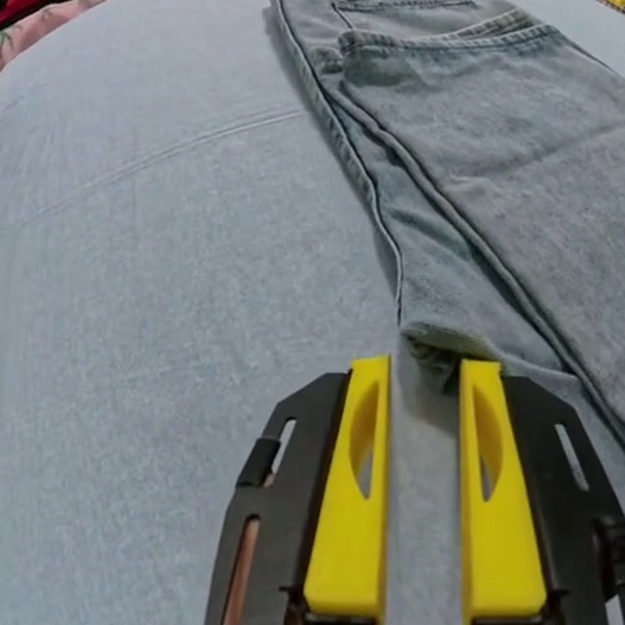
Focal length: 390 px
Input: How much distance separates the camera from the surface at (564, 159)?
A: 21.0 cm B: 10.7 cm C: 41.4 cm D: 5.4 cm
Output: A
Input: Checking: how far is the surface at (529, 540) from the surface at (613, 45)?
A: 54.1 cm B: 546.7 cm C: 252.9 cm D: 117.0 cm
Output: A
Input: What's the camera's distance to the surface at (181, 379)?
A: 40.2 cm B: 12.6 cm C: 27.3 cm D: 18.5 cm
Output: D
